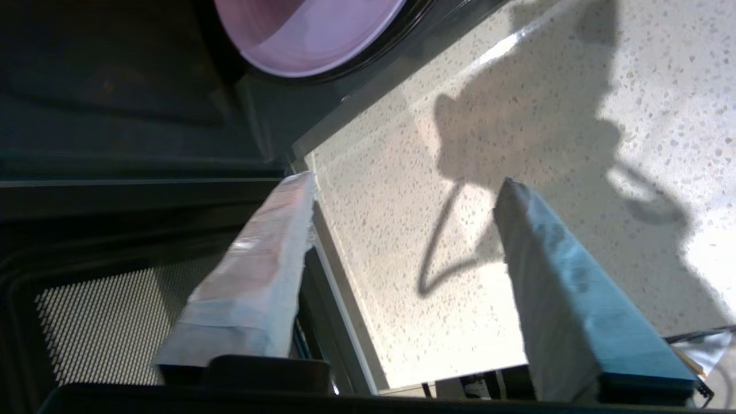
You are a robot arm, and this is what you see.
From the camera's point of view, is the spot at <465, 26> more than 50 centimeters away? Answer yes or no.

No.

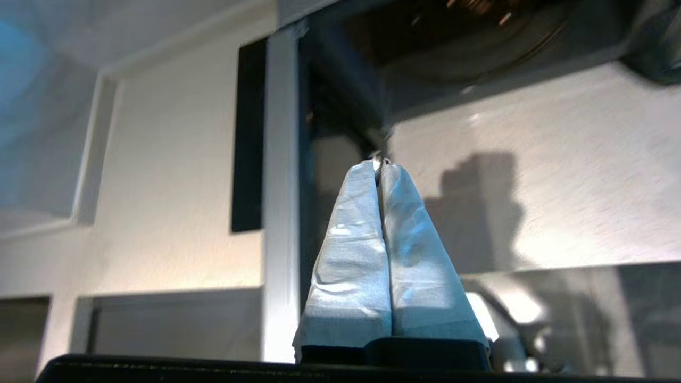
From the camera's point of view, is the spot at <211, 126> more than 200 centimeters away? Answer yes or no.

No.

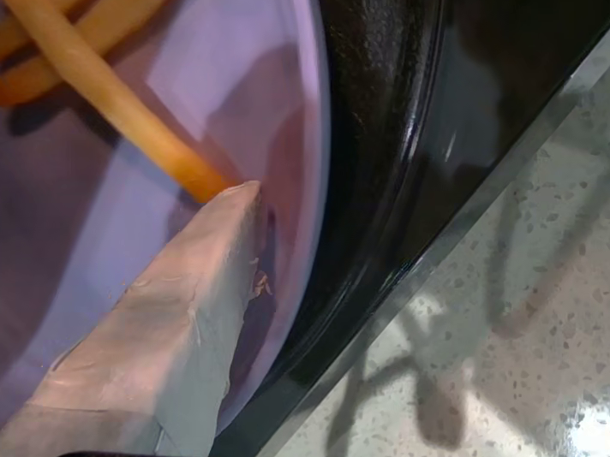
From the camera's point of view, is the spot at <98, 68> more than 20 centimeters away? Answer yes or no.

No.

